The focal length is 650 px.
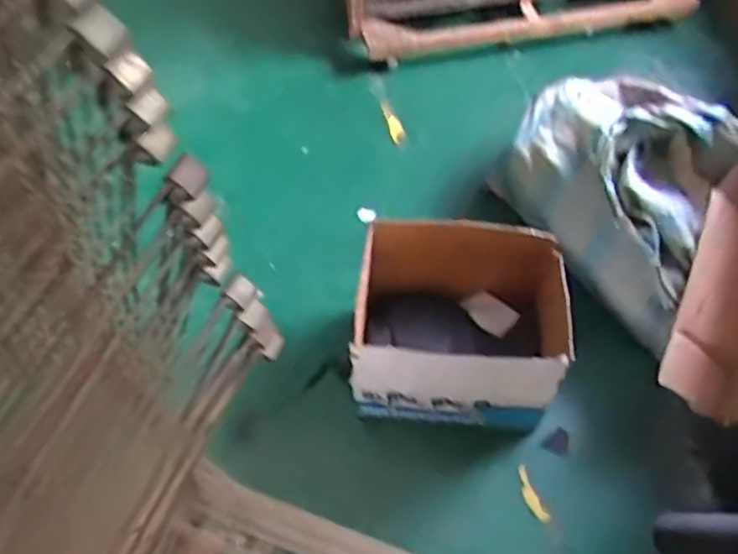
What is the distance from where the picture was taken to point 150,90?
0.40 metres

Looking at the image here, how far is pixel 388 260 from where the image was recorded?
5.153 ft

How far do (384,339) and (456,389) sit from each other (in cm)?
28.9

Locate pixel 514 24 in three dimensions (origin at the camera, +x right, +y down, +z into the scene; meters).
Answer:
(0.565, -0.978, 2.509)

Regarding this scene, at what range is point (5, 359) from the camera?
0.58 m

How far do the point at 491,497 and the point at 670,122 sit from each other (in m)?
1.04

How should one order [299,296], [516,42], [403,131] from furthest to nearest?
[516,42]
[403,131]
[299,296]

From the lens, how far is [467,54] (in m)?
2.49

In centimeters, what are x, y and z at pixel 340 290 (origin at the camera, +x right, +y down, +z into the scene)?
(-7.9, 3.9, 182.8)

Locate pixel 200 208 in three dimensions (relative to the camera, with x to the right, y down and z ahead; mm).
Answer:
(-120, -48, 458)

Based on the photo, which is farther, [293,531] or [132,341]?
[293,531]

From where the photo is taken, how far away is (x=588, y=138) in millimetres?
1656

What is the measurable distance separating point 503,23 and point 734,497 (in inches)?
71.54

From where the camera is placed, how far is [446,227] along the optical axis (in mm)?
1475

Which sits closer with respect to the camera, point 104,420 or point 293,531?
point 104,420

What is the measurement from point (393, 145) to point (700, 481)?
142.0cm

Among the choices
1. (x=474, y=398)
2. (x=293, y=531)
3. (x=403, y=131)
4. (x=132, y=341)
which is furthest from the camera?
(x=403, y=131)

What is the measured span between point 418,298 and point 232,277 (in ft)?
3.75

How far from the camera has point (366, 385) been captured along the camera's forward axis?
4.677ft

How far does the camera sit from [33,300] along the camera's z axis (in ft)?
1.89

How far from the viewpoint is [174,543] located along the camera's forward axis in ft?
4.41

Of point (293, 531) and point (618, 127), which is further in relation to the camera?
point (618, 127)

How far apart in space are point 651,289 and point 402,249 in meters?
0.60
